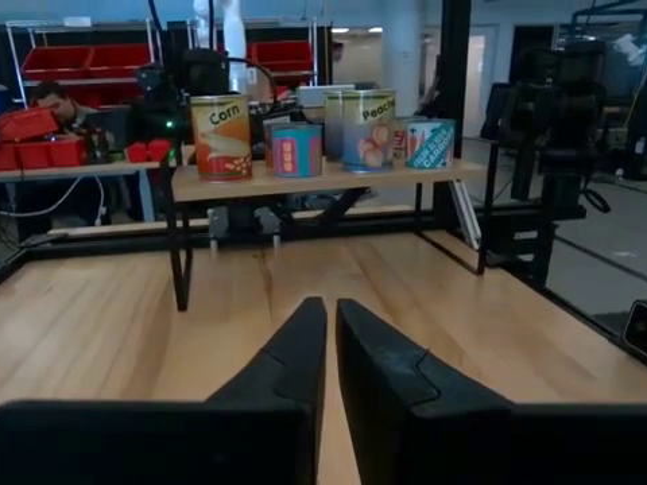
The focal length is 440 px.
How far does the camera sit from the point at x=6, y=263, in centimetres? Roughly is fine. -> Its depth is about 64 centimetres.
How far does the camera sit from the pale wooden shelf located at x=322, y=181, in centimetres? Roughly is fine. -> Its depth is about 52 centimetres.
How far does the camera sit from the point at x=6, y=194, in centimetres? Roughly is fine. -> Its depth is about 249 centimetres.
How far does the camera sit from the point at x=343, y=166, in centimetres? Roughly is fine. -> Its depth is about 58 centimetres.
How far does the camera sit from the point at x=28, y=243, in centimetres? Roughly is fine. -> Its depth is about 72 centimetres.
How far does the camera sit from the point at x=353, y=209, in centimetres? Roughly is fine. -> Its depth is about 85 centimetres.
